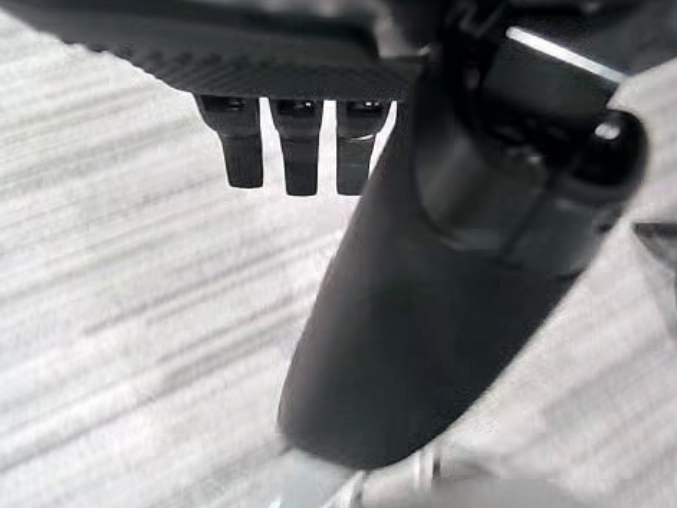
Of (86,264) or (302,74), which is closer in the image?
(302,74)

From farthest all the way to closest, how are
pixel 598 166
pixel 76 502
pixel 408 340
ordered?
pixel 76 502 → pixel 408 340 → pixel 598 166

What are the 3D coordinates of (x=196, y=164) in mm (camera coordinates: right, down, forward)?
(-187, -117, 567)

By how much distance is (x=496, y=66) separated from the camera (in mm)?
55

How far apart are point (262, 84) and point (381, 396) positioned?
0.064 meters

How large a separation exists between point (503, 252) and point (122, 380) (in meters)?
0.528

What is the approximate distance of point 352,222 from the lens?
0.080 m

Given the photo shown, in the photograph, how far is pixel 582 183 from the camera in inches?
2.19

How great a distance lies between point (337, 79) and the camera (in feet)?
0.225

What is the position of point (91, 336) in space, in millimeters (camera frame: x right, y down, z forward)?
(-282, 93, 499)

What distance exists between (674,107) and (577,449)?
0.581 meters

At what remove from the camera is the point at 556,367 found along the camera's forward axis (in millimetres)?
590

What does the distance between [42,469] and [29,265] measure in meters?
0.223

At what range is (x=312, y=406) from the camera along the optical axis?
0.338 ft

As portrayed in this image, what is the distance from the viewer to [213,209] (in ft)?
1.826

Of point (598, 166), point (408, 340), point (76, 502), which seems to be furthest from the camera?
point (76, 502)

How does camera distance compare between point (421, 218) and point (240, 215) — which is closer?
point (421, 218)

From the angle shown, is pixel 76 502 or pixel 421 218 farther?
pixel 76 502

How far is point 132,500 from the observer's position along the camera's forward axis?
0.472 meters

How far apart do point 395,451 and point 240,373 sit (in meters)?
0.445

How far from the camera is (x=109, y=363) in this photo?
19.54 inches

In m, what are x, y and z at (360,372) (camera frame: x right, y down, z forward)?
(0.004, 0.024, 0.089)

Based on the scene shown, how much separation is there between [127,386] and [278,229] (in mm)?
250
